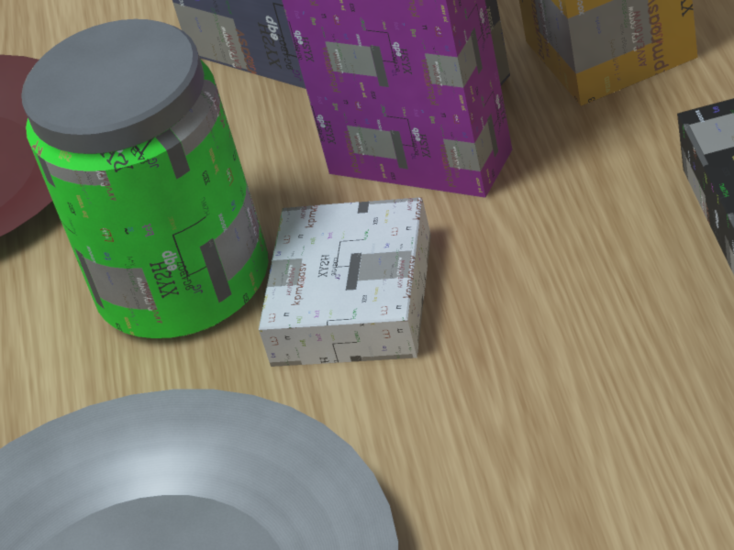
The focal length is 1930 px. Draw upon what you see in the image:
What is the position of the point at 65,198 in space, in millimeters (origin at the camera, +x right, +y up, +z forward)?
(-136, 35, 874)

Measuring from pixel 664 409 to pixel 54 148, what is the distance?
29.2 cm

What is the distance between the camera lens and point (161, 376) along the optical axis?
2.990 feet

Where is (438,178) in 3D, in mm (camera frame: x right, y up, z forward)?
(35, 48, 962)

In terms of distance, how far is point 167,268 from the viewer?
891mm

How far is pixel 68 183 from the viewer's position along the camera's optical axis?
86.3 centimetres

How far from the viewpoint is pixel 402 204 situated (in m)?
0.93

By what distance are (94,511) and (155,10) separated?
383 mm

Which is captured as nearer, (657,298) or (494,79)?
(657,298)

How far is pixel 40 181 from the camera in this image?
1.02m

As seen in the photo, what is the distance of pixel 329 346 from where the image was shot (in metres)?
0.89

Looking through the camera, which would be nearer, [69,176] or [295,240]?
[69,176]

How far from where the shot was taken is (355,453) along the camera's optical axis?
0.82 metres

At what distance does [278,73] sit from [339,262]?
7.31 inches

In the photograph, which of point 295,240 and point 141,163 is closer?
point 141,163

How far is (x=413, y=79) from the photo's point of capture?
3.018ft

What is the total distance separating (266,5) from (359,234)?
6.61 inches
